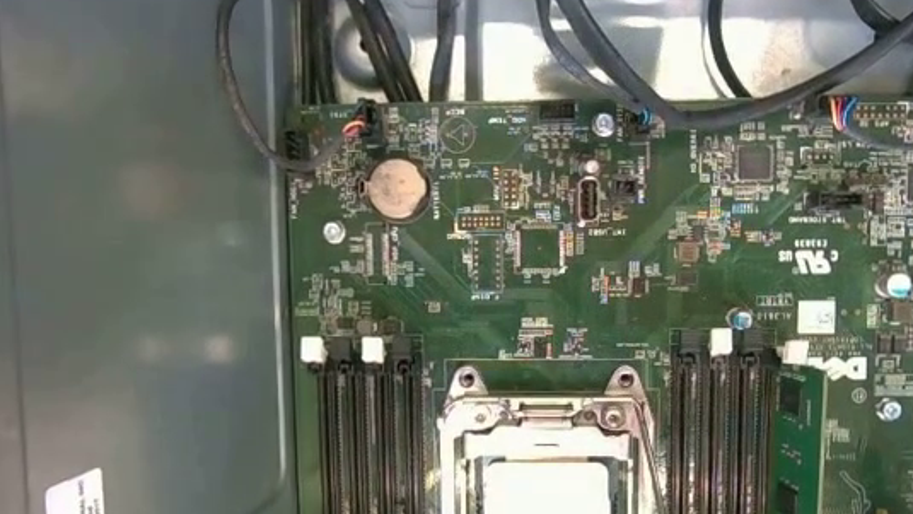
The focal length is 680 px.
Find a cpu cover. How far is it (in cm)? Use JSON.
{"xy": [541, 429], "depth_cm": 23.5}
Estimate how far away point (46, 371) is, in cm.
12.7
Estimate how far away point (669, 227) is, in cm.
23.5
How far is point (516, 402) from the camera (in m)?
0.236
